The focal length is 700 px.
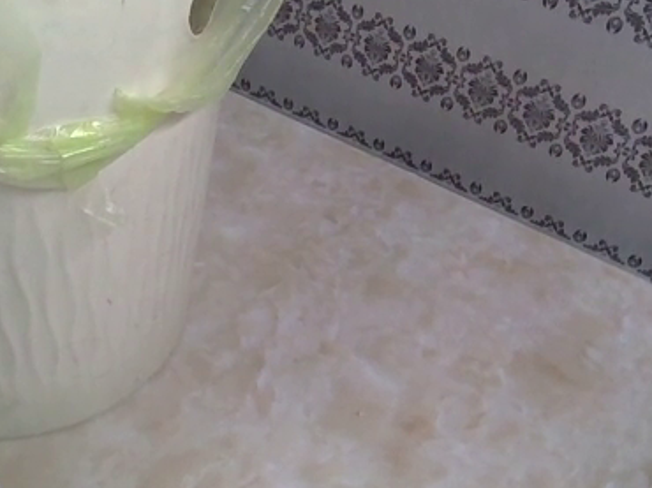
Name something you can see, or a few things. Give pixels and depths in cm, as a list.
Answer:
- bin [0, 231]: 30.2 cm

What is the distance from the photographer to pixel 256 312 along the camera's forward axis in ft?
1.679

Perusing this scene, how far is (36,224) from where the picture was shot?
0.995 feet

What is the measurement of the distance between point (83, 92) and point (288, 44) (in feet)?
1.760

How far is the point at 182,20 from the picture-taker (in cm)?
27.5

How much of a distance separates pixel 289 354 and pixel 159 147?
0.219 meters

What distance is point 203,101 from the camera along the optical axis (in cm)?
31.0

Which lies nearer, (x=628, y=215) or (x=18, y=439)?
(x=18, y=439)

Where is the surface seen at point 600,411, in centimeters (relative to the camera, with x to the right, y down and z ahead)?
(19.9, 12.2, 49.6)

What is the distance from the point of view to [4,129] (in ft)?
0.848

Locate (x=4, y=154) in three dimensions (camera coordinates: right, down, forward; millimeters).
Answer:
(-124, -35, 269)

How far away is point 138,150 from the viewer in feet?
0.994

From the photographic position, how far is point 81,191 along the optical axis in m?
0.300

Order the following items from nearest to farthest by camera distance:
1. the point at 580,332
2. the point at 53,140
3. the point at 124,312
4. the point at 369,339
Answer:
the point at 53,140
the point at 124,312
the point at 369,339
the point at 580,332

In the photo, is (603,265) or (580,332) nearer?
(580,332)

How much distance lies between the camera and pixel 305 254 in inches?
22.39

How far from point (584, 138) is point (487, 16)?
147mm

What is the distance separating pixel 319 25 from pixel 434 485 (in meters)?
0.497
